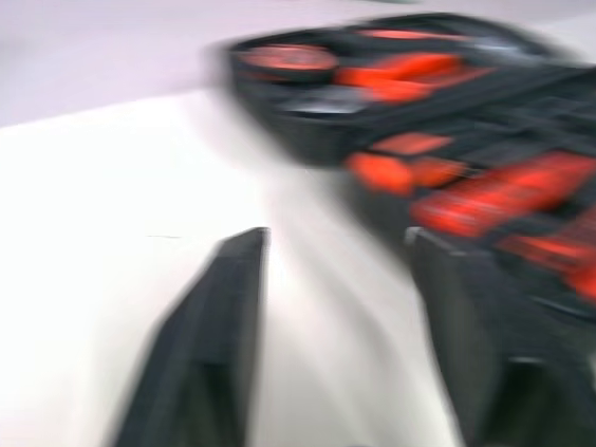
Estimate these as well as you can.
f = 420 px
point (x=231, y=332) z distance from camera: 69 millimetres
depth reading for point (x=504, y=396): 75 millimetres
point (x=302, y=157) depth (from camera): 224 millimetres
closer one (point (x=513, y=439), point (x=380, y=375)): point (x=513, y=439)
measured depth of point (x=166, y=345): 70 millimetres
camera range to point (x=366, y=53): 287 millimetres
